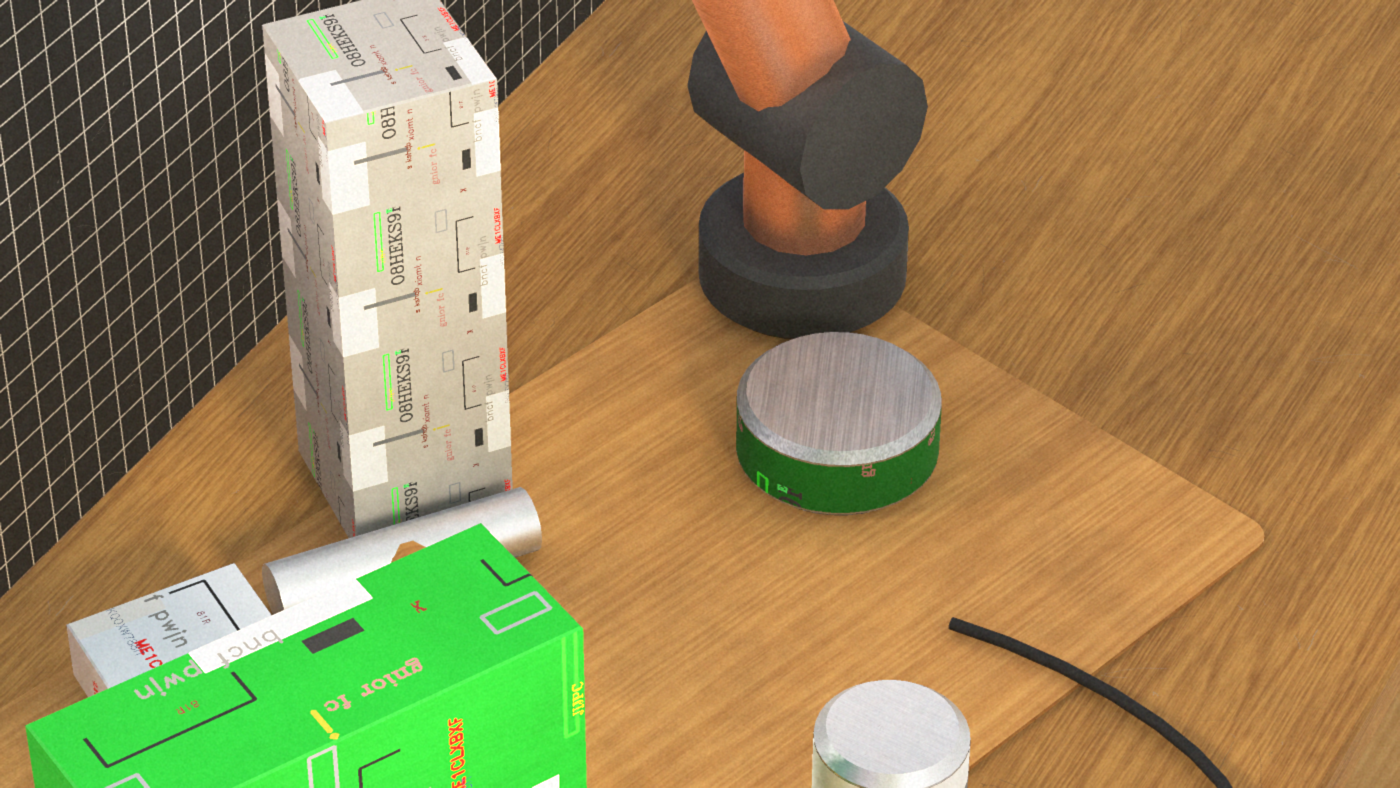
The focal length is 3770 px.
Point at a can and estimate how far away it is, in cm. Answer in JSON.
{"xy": [838, 423], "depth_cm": 154.6}
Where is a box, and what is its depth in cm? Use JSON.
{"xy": [391, 257], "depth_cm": 144.8}
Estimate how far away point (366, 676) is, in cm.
115.7
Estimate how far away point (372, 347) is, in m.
1.47
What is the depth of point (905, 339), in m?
1.64
